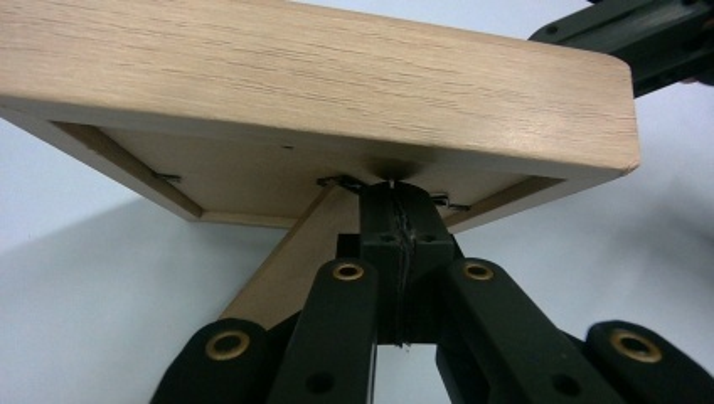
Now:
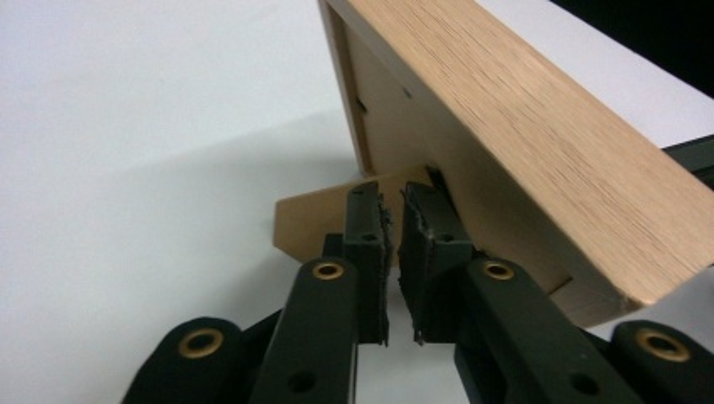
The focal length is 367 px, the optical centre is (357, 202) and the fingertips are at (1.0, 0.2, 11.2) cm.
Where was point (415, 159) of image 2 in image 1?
[303, 173]
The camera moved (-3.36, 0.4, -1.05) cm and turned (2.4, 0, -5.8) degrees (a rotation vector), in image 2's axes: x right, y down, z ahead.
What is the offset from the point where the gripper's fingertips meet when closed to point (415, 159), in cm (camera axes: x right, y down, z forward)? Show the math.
Same point in image 1: (303, 173)
Lens distortion: small
Corrected for the turn = (303, 173) rotated by (-2.4, 0, 5.8) degrees = (306, 183)
Shift in x = 306 - 415 = -109 px
Pixels from centre = 306 - 357 = -51 px
Depth = (focal length * move right - pixels from centre * move ahead) / shift = (367 * (-3.36) - (-51) * (-1.05)) / (-109) = (-1233.12 - 53.55) / (-109) = -1286.67 / (-109) = 11.8 cm
Right of the camera = (x - centre x) * depth / focal length = (415 - 357) * 11.8 / 367 = 1.9 cm
Down from the camera = (y - centre y) * depth / focal length = (159 - 202) * 11.8 / 367 = -1.4 cm
From the fingertips = (right, down, depth) - fingertips = (1.9, -1.4, 11.8) - (1.0, 0.2, 11.2) = (0.9, -1.6, 0.6) cm
Between the fingers? maybe
